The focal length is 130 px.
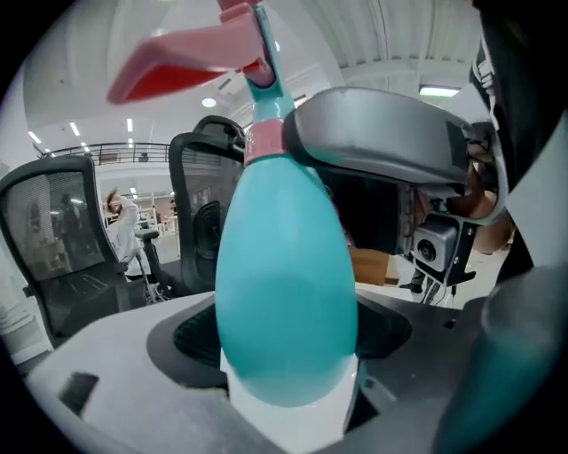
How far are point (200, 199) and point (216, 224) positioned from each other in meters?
0.145

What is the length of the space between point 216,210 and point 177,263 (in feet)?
1.408

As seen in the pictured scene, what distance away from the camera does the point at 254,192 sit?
75 mm

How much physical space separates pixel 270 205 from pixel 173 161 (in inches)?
17.79

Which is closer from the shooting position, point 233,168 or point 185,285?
point 185,285

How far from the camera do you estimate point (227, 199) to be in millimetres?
592

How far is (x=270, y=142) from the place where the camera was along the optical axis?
77mm

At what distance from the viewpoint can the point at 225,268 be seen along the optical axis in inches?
2.83

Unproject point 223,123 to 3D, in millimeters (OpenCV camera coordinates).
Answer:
(-257, -436, 460)

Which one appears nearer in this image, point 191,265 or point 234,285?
point 234,285

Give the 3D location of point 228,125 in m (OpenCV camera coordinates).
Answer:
(-0.238, -0.434, 0.474)

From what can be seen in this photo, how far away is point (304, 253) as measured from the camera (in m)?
0.065

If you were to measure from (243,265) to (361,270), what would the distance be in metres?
1.170

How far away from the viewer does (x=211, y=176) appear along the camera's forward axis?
0.474 m

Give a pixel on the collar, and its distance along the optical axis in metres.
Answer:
[264, 143], 0.078 metres

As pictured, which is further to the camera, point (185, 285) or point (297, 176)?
point (185, 285)

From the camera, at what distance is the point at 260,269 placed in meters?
0.064

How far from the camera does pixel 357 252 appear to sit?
969 millimetres
